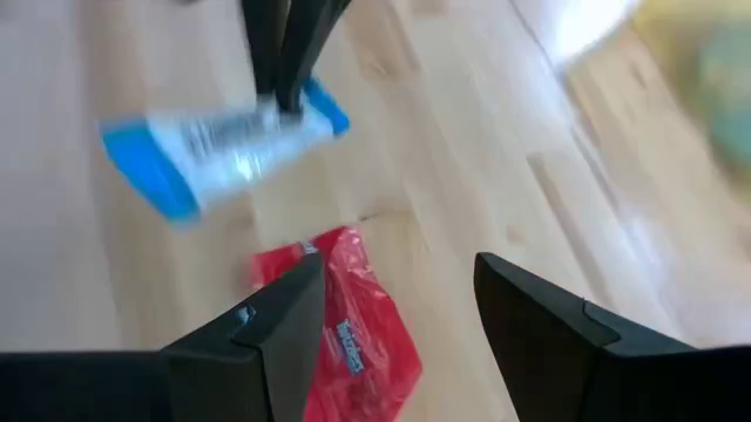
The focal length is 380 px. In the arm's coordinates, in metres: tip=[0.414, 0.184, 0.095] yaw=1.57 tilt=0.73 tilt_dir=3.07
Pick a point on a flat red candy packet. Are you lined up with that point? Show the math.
Flat red candy packet: at (351, 322)
Where the gripper would land if it went straight down: (382, 312)
Gap right in the picture ≈ -0.016 m
Gap up in the picture ≈ -0.005 m
Picture right, in the arm's axes = (cos(yaw), sin(yaw)) = (cos(1.57), sin(1.57)) = (0.001, 1.000)
Picture up, in the arm's axes = (-sin(yaw), cos(yaw)) = (-1.000, 0.001)
Move = gap right × picture right + gap up × picture up = -0.016 × (0.001, 1.000) + (-0.005) × (-1.000, 0.001) = (0.005, -0.016) m
Goal = tip + move = (0.414, 0.184) + (0.005, -0.016) = (0.419, 0.168) m
Distance to move = √(0.005² + (-0.016)²) = 0.017 m
Lined up (within 0.02 m)? 0.017 < 0.02, so yes
